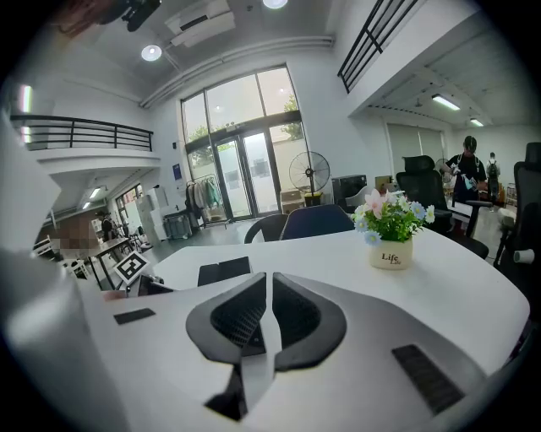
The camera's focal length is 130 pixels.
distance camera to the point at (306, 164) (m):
2.43
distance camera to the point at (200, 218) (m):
3.70
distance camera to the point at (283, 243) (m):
0.49
